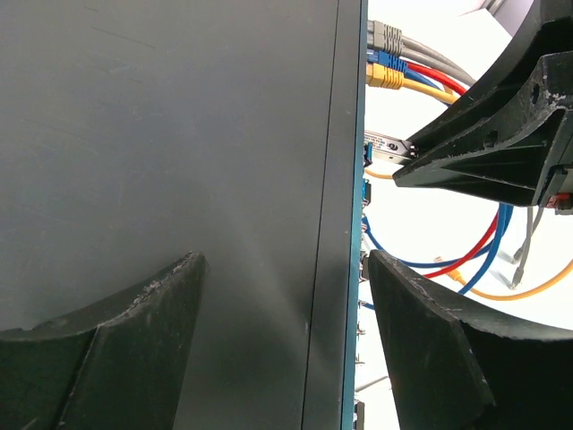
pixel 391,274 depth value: 11.8 centimeters
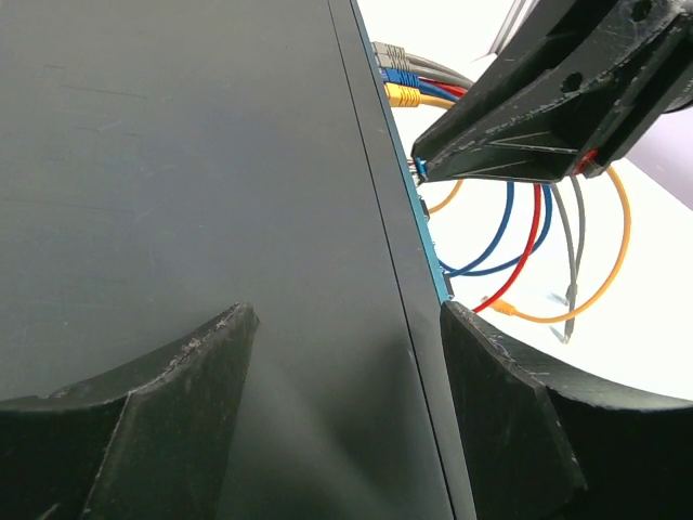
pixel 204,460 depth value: 10.3 centimeters
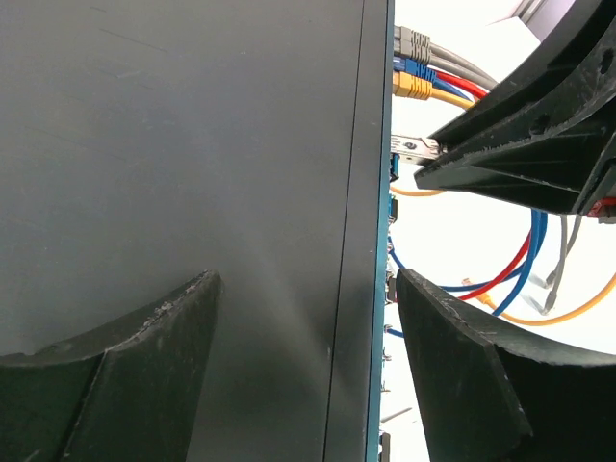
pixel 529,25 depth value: 75.6 centimeters
